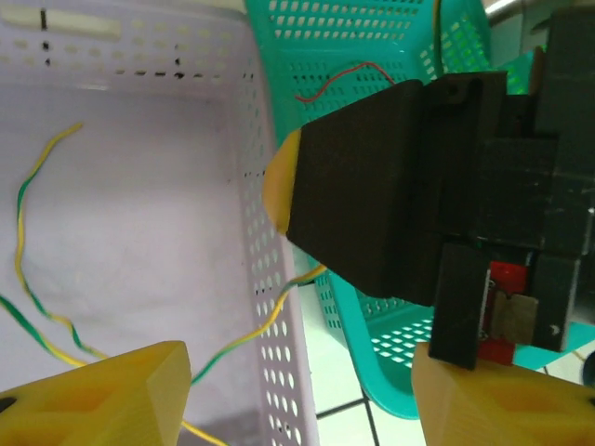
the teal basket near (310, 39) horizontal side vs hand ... right
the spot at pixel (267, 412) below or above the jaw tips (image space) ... below
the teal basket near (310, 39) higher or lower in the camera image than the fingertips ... higher
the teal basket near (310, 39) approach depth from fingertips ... 34.0 cm
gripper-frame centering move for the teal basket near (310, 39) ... right: 1.2 cm, then up: 7.6 cm
